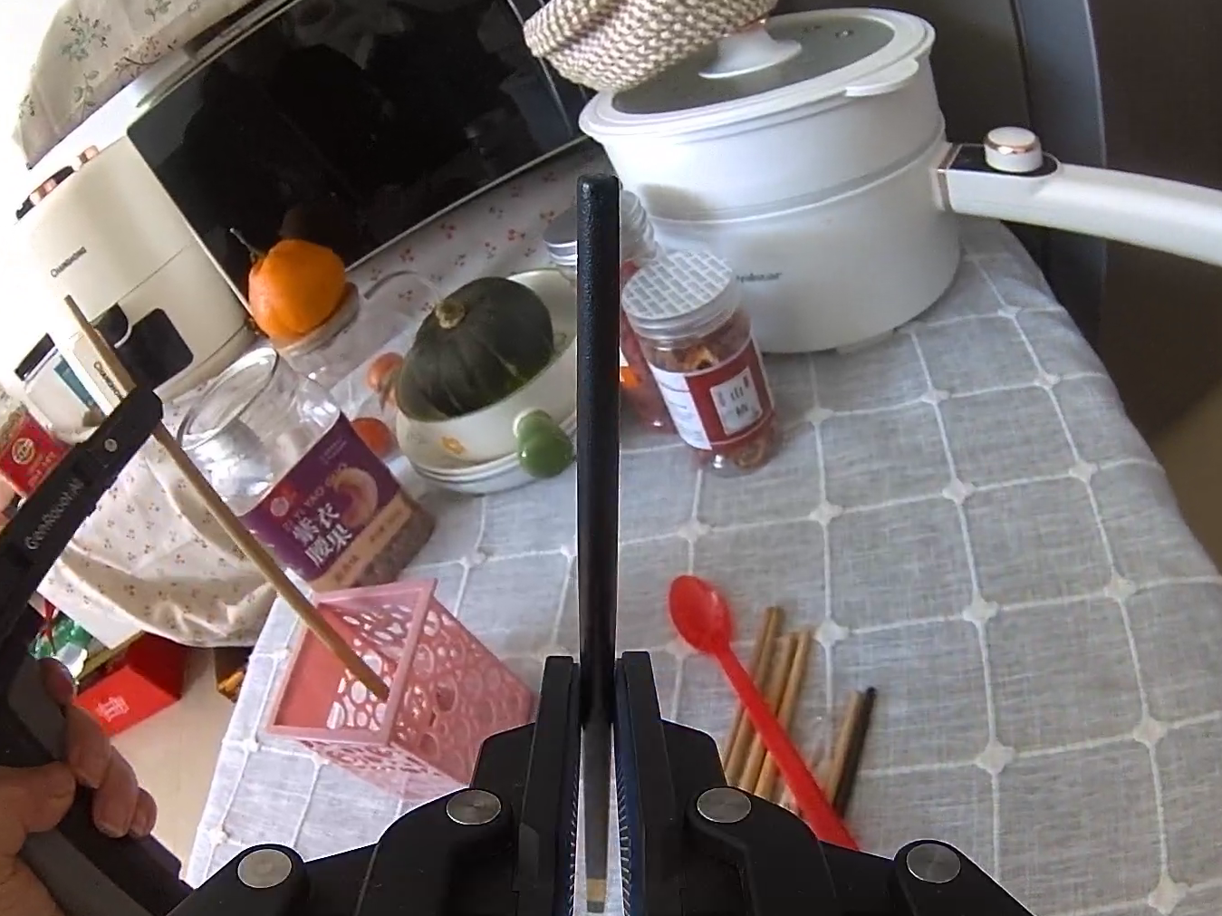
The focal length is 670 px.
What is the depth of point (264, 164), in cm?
47.8
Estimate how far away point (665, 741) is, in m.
0.091
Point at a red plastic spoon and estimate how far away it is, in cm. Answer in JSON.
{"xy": [701, 616], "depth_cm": 32.2}
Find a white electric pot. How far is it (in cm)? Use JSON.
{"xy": [797, 154], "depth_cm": 30.3}
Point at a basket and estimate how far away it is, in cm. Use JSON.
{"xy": [414, 743], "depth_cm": 24.4}
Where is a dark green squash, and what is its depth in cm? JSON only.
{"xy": [485, 342], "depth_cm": 40.6}
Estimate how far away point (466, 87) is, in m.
0.495
